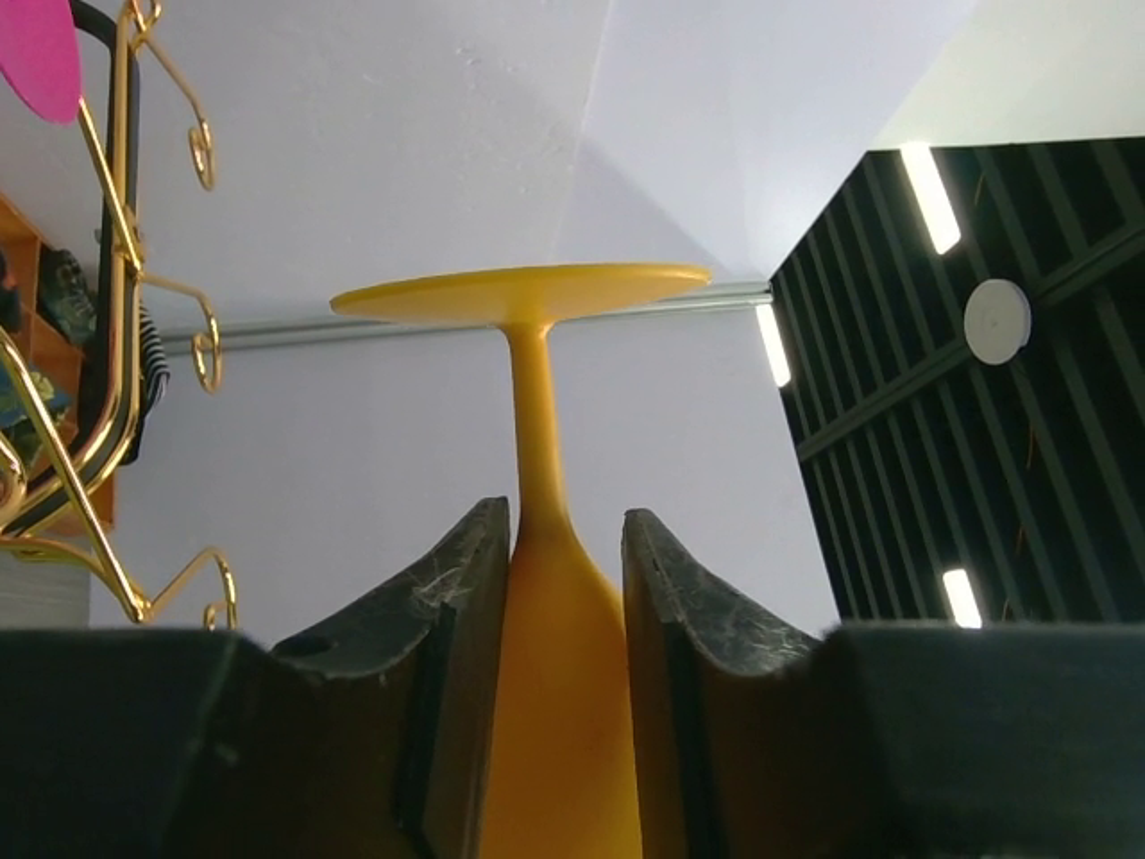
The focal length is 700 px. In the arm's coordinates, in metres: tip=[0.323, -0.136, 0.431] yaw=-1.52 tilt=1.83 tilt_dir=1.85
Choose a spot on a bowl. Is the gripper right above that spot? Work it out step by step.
Bowl: pixel (537, 627)
Where the gripper would land: (527, 517)
Error right in the picture ≈ 0.021 m
Error up in the picture ≈ 0.008 m, after correcting for the viewing angle (in raw pixels, the point is below the landing spot)
Picture right, in the arm's axes = (cos(yaw), sin(yaw)) = (cos(-1.52), sin(-1.52)) = (0.051, -0.999)
Picture up, in the arm's axes = (-sin(yaw), cos(yaw)) = (0.999, 0.051)
Move = error right × picture right + error up × picture up = 0.021 × (0.051, -0.999) + 0.008 × (0.999, 0.051) = (0.009, -0.021) m
Goal = tip + move = (0.323, -0.136) + (0.009, -0.021) = (0.332, -0.157) m
Distance to move = √(0.009² + (-0.021)²) = 0.023 m
Lined up (within 0.02 m)? 0.023 ≥ 0.02, so no
